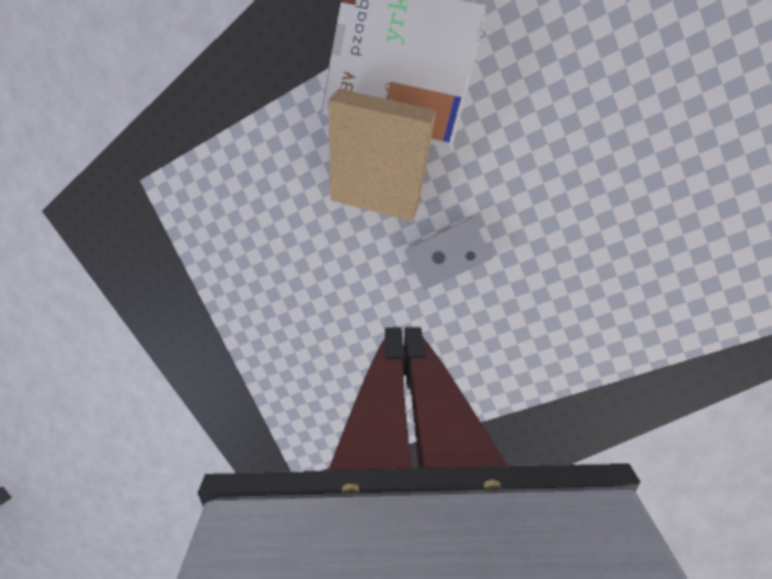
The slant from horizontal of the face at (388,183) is 35°.
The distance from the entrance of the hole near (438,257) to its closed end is 1.0 centimeters.
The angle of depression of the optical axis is 74°.
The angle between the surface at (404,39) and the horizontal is 0°.
